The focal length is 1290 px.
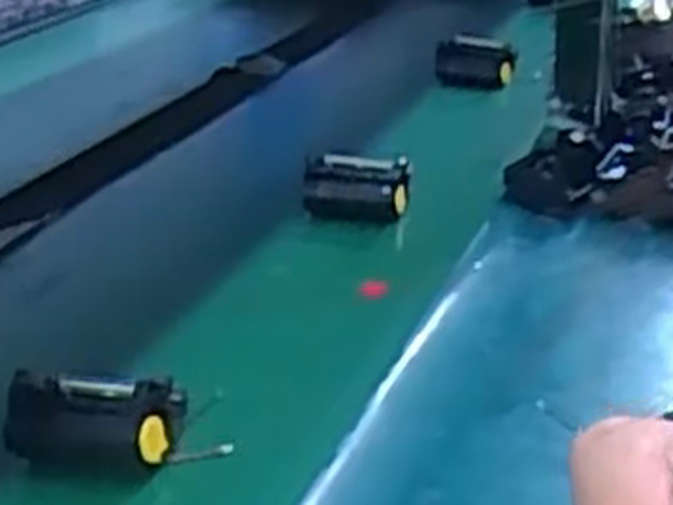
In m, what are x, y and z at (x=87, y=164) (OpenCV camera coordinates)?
(-0.191, -0.068, 0.994)

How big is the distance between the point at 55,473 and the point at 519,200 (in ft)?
1.26

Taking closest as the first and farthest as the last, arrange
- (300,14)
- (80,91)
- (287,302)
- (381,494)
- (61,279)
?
(381,494)
(287,302)
(61,279)
(80,91)
(300,14)

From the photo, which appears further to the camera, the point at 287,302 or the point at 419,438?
the point at 287,302

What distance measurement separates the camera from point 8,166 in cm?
114.9

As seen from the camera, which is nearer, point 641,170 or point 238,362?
point 238,362

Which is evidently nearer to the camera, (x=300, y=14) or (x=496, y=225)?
(x=496, y=225)

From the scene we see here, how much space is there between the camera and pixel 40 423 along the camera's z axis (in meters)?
0.60

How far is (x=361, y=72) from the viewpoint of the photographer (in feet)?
4.78

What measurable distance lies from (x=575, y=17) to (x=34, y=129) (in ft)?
1.65

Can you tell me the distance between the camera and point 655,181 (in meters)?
0.86

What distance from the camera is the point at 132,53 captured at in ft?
4.51

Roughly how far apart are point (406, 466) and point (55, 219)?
0.41 meters

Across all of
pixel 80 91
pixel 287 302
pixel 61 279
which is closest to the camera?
pixel 287 302

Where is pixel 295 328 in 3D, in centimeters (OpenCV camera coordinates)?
(-2.3, 4.2, 72.0)

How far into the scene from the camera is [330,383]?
2.183 ft

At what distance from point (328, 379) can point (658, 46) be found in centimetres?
60.6

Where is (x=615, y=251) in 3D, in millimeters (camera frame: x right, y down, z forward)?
(174, -1, 805)

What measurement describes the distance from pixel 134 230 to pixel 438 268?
0.27 meters

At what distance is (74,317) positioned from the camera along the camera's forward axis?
818 mm

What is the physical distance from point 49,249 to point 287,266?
0.17 m

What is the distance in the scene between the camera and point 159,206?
3.334 feet

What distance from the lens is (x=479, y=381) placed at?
647mm
